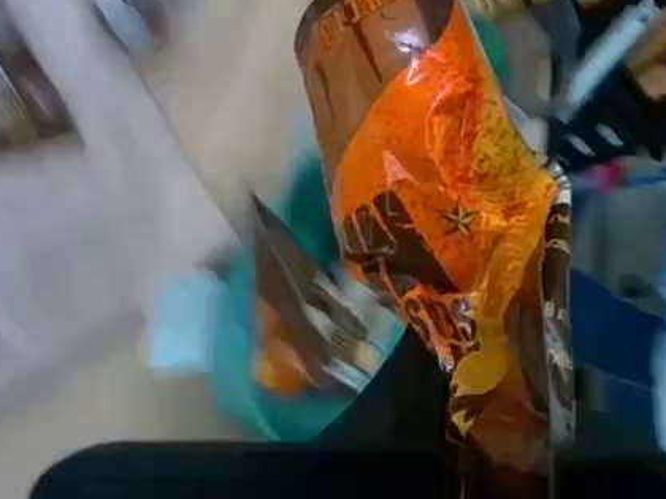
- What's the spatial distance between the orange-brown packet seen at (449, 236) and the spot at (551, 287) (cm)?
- Roughly 1.8 centimetres.
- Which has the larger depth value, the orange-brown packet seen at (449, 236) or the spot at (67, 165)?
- The more distant is the spot at (67, 165).
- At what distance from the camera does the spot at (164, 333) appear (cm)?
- Depth: 26.1 centimetres.
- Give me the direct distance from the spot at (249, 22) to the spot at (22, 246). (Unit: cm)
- 19.3 centimetres or so.
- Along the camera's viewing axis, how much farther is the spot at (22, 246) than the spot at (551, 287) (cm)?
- 16.1 centimetres, approximately.
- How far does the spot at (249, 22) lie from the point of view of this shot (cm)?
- The camera is 33.6 centimetres from the spot at (249, 22).
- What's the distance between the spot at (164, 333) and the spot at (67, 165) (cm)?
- Around 9.0 centimetres, point to point.
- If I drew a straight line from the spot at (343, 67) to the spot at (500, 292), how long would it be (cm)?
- The distance is about 4.6 centimetres.
